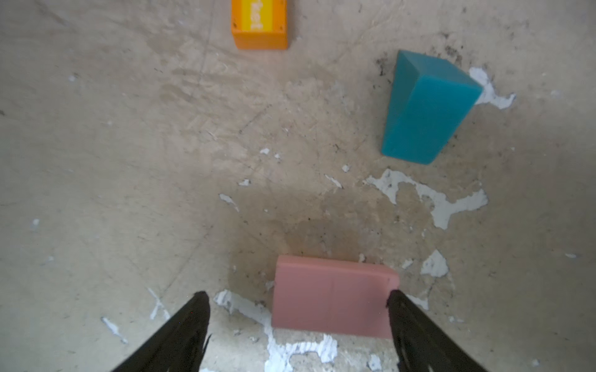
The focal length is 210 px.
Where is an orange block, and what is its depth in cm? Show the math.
Pixel: (259, 17)
Endpoints: (231, 24), (286, 24)
Apparent span = 286 − 231 = 55 px
True span ≈ 2.8 cm
Distance from the camera = focal length × true span / apparent span = 210 × 2.8 / 55 = 10.7 cm
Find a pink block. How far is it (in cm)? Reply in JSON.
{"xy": [330, 295], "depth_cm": 10.1}
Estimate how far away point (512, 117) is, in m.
0.121
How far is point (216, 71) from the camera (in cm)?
11.9
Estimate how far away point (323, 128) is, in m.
0.119
